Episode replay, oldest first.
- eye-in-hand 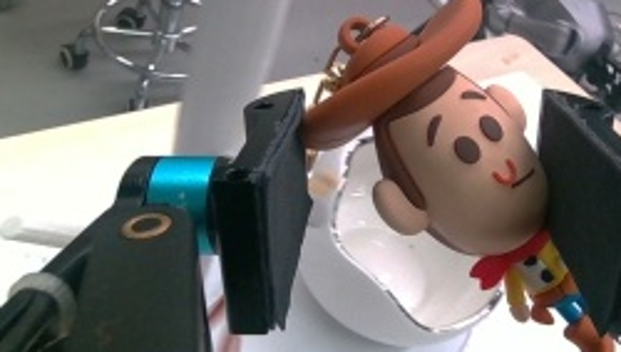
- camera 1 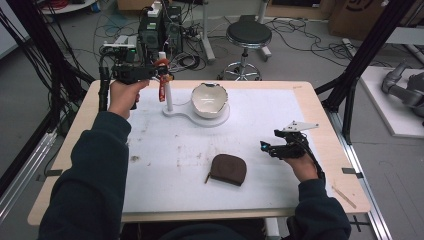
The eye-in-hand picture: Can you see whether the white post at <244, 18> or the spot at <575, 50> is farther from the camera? spot at <575, 50>
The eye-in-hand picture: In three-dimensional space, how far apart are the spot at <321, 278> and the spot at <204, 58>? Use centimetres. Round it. 18
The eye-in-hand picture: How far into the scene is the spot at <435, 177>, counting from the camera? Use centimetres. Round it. 10
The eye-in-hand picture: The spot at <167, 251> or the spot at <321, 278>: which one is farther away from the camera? spot at <321, 278>
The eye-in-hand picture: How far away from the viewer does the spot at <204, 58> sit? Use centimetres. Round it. 14
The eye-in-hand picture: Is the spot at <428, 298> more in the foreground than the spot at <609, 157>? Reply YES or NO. NO.
